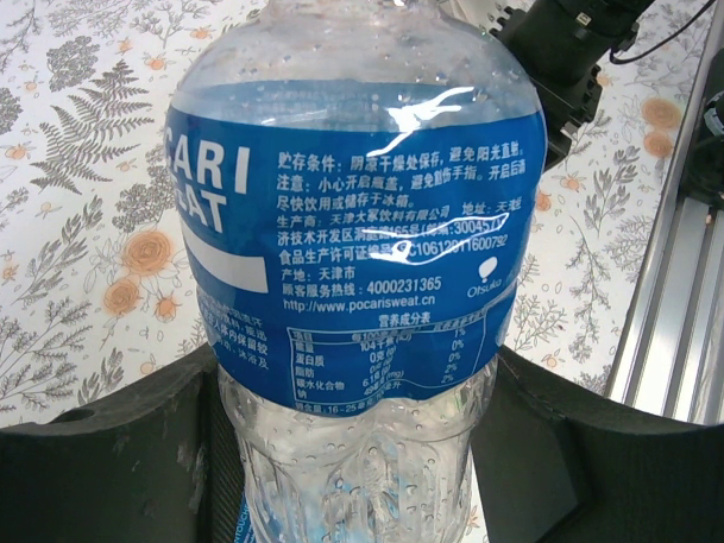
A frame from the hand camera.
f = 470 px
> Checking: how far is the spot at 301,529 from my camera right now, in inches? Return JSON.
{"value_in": 4.0}
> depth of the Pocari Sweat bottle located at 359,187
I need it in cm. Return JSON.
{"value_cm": 5.7}
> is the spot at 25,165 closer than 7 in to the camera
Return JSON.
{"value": false}
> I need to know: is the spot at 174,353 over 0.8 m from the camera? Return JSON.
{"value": false}
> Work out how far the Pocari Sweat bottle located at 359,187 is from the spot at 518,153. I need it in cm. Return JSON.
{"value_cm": 2.5}
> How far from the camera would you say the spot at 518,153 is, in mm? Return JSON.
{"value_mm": 66}
